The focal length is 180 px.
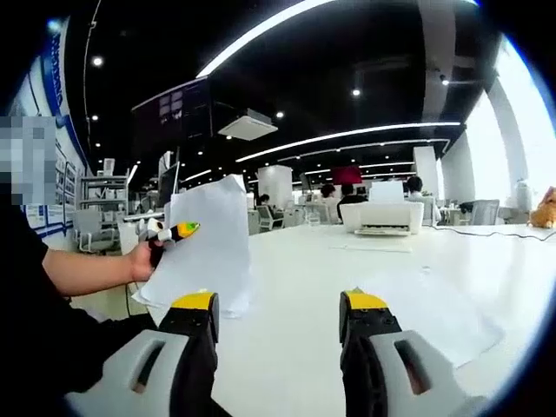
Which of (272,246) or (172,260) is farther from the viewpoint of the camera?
(272,246)

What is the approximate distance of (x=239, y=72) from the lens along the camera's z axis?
212.1 centimetres

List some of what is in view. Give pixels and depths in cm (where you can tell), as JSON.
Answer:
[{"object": "white table", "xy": [452, 269]}, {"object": "white printer", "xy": [380, 218], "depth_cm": 77.9}]

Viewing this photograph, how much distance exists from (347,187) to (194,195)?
2644 millimetres

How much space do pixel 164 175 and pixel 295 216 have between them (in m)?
3.08

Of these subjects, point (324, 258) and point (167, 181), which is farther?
point (167, 181)

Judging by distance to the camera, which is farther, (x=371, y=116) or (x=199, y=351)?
(x=371, y=116)

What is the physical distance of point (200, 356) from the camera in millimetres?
56

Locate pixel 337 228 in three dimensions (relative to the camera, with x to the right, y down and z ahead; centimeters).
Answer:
(35.3, 10.0, 105.1)

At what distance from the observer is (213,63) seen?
4.819 feet

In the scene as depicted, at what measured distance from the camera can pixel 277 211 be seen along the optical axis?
4.18 m

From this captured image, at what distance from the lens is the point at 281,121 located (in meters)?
3.68

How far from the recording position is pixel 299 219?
12.305 feet

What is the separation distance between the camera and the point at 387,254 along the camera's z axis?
1.497 ft

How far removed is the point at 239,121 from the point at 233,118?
0.590 feet

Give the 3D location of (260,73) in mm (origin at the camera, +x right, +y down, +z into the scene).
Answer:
(-274, -2084, 2184)

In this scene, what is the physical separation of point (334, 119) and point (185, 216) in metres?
4.00

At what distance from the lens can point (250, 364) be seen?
13.2 centimetres
